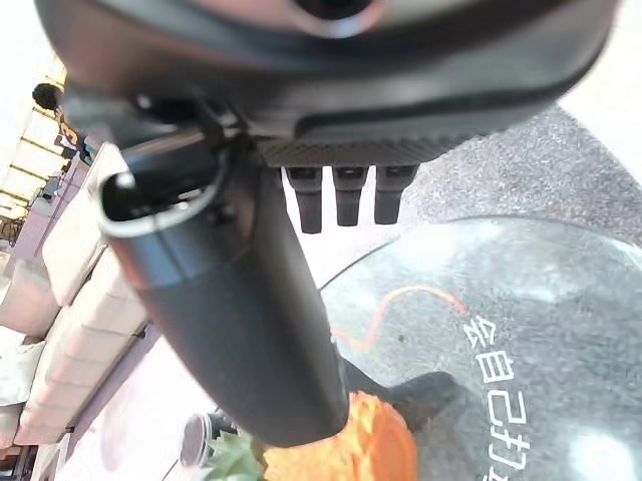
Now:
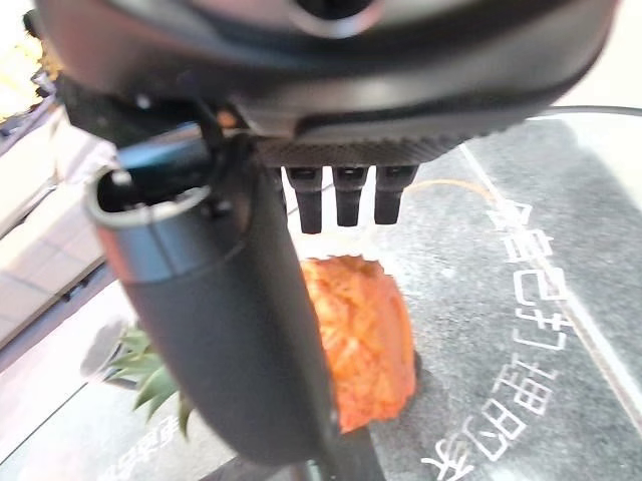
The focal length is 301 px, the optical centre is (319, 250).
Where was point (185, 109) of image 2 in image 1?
on the gripper
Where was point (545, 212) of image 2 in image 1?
[492, 352]
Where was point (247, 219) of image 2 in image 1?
on the gripper
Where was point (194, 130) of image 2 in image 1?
moved
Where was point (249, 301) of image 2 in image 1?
on the gripper
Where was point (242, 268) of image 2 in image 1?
on the gripper
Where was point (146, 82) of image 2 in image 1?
on the gripper
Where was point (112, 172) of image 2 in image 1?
on the gripper
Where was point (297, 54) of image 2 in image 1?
on the gripper
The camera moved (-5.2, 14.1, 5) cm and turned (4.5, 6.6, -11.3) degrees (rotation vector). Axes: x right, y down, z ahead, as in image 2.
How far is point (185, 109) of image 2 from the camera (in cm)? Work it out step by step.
Same point in image 1: it moves with the camera, so can't triangulate
Depth by eye ≈ 4.8 cm
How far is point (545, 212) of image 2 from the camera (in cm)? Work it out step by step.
Same point in image 1: (492, 352)
Lens distortion: small
With the camera's turn undone = (492, 352) rotated by (-4.5, -6.6, 11.3) degrees = (429, 401)
Disparity in y = 401 - 212 = 189 px
Pixels from centre = 401 - 250 = 151 px
Depth = (focal length · move down - pixels from centre · move ahead) / disparity = (301 · 14.1 - 151 · 5) / 189 = (4244.1 - 755) / 189 = 3489.1 / 189 = 18.5 cm
